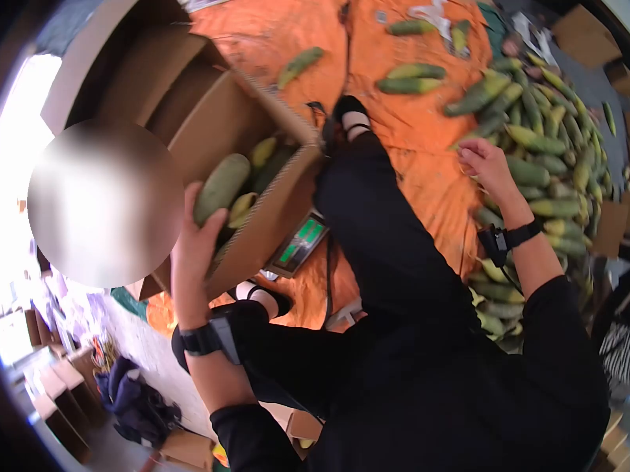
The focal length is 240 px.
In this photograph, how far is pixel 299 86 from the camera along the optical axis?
2.202ft

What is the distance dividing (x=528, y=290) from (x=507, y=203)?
0.465 ft

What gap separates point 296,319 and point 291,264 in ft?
0.61

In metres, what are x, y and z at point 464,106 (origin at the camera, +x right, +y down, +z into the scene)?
(0.465, -0.424, 0.590)

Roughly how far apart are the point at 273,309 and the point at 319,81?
695 millimetres

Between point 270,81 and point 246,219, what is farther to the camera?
point 270,81

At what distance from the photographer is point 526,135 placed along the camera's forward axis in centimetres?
48.6

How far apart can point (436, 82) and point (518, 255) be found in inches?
26.40

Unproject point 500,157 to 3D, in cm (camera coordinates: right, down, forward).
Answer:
(29.5, -13.0, 29.3)

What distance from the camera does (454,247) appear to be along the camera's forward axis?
0.67 m

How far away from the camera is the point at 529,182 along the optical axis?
48.7 centimetres

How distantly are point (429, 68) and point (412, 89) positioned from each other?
12.2 centimetres

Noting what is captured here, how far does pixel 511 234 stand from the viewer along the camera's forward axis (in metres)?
0.28

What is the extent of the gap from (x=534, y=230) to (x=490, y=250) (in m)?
0.35

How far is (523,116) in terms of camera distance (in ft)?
1.75

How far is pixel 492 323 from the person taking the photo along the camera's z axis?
0.56 m

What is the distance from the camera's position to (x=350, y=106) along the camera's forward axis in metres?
0.66

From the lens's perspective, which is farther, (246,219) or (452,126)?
(452,126)

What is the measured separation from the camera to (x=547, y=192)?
0.47 metres

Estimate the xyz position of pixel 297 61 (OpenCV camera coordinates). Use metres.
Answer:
(-0.082, -0.582, 0.660)
